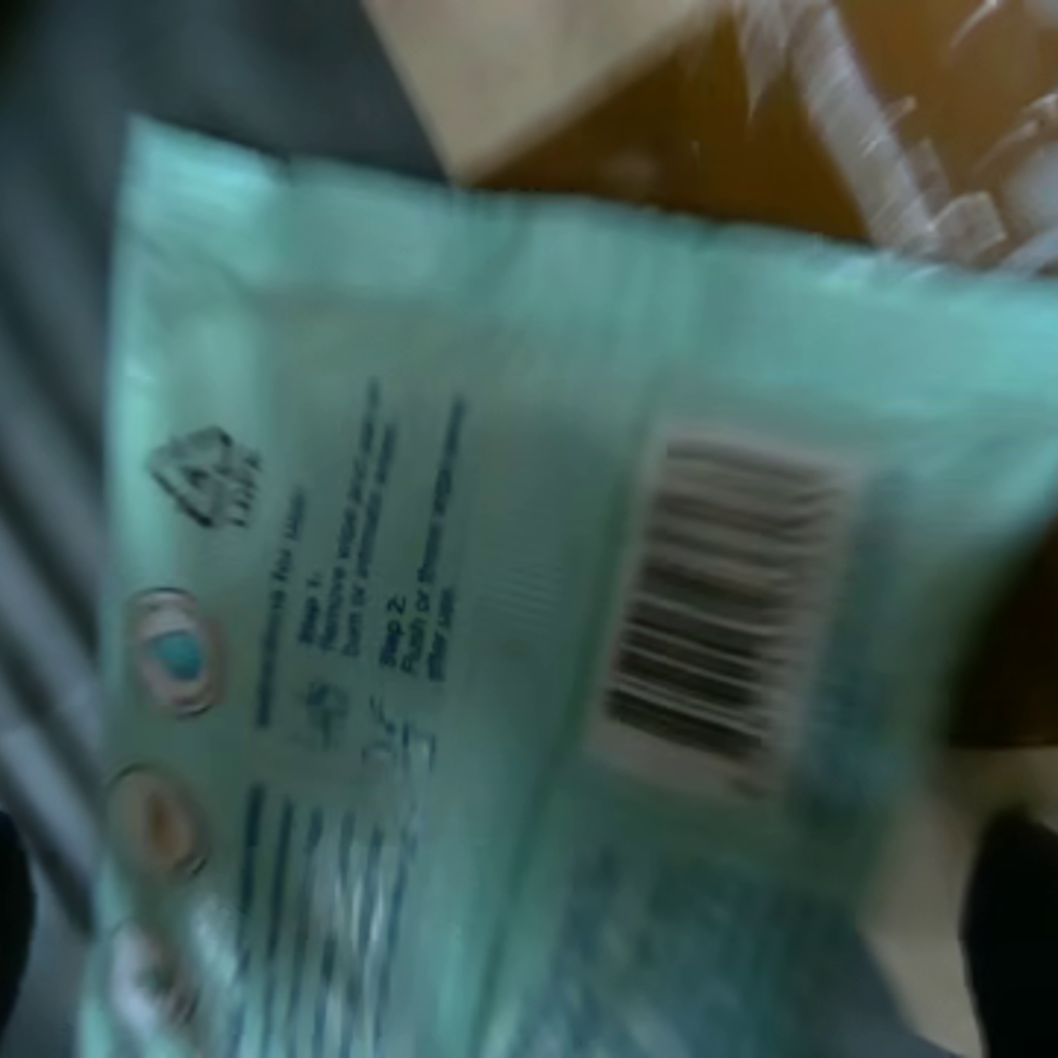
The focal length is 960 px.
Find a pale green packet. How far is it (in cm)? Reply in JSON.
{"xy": [592, 474], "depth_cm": 8.4}
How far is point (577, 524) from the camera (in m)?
0.086
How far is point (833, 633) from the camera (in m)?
0.083
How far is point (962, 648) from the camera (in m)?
0.082
